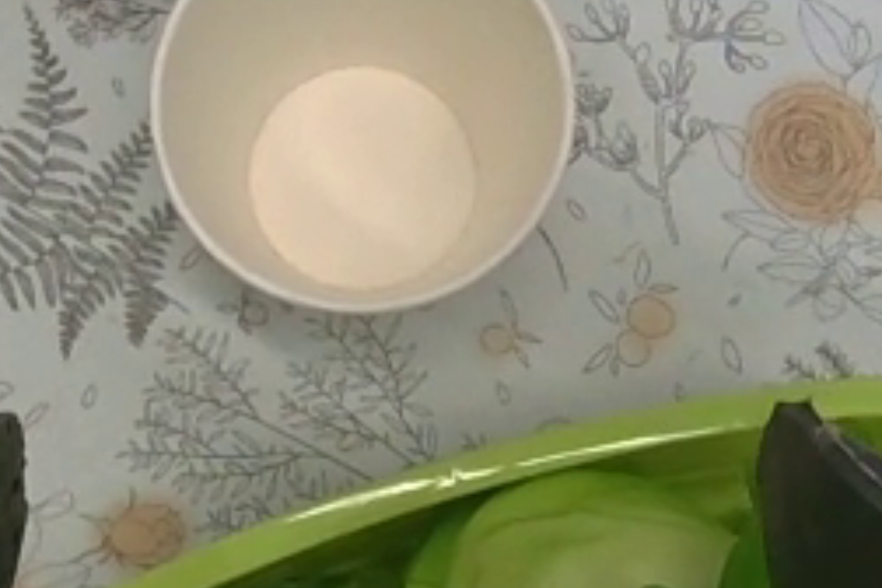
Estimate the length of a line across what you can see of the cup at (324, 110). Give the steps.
True span: about 8.8 cm
Opposite edges: (152, 123), (567, 92)
Span in the image = sqrt((567 - 152)^2 + (123 - 92)^2) = 416 px
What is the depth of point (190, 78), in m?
0.304
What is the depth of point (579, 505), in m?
0.282
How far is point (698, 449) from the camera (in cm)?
29.4
